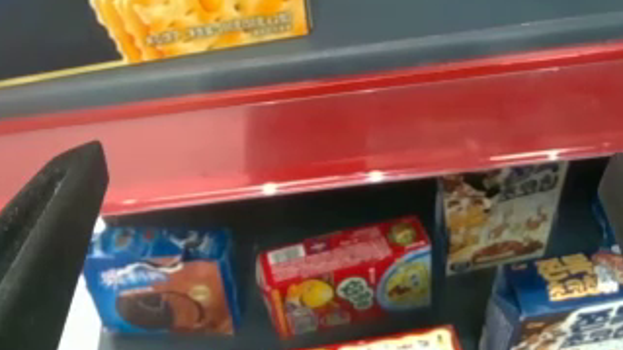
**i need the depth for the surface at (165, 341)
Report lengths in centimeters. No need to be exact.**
57

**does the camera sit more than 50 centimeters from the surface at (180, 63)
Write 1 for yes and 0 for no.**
0

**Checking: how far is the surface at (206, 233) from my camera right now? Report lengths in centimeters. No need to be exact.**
54

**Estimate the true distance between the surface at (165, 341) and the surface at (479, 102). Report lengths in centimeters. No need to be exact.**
43

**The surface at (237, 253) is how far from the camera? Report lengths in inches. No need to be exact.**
23

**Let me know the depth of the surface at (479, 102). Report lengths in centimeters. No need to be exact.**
23

